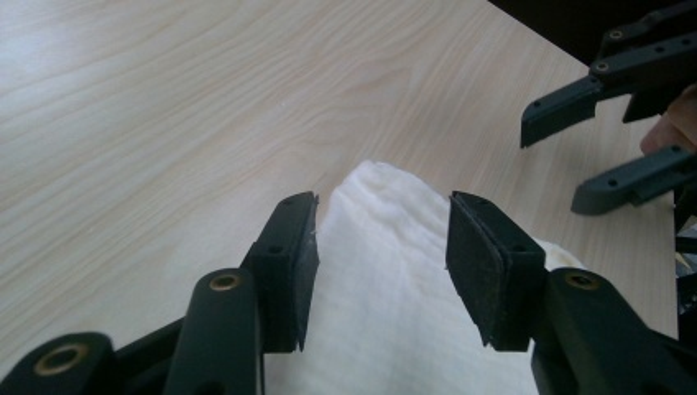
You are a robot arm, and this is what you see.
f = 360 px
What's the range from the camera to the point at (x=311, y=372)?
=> about 14.5 cm
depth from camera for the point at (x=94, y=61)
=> about 19.5 cm
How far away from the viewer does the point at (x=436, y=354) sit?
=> about 16.9 cm
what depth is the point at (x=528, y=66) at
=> about 33.5 cm
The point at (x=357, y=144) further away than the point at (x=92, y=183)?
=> yes
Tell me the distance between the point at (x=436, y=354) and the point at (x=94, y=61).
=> about 23.6 cm
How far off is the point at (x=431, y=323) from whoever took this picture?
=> about 17.6 cm
